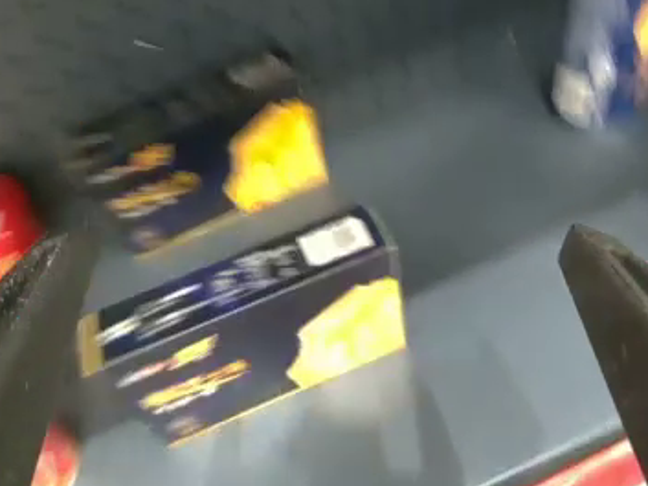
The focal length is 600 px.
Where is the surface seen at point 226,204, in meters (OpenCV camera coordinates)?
(-0.073, -0.029, 0.453)

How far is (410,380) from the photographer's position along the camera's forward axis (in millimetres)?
365

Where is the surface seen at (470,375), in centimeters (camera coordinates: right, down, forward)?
(8.7, 7.9, 36.2)

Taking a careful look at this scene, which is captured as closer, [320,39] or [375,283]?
[375,283]

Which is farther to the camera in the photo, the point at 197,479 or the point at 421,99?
the point at 421,99

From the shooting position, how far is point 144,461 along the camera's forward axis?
13.99 inches

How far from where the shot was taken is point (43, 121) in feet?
1.27

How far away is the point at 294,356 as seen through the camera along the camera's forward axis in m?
0.33

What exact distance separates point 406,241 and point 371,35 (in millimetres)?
152

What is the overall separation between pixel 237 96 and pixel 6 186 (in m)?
0.16

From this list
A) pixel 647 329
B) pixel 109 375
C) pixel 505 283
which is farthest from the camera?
pixel 505 283

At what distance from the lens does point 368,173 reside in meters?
0.48

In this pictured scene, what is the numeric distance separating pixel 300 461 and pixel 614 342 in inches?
10.71

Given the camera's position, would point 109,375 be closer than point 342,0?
Yes

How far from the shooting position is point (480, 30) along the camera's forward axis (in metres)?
0.49

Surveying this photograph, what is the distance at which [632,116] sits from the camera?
0.47 metres

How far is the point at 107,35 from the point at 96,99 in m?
0.04

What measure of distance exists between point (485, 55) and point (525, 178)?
0.12 metres

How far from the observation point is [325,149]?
0.50 m

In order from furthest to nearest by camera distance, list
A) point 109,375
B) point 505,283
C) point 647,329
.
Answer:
point 505,283
point 109,375
point 647,329

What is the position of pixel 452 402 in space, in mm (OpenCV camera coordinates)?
(75, 93, 353)

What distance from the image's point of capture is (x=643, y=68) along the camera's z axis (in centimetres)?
42.2

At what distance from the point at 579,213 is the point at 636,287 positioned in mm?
349
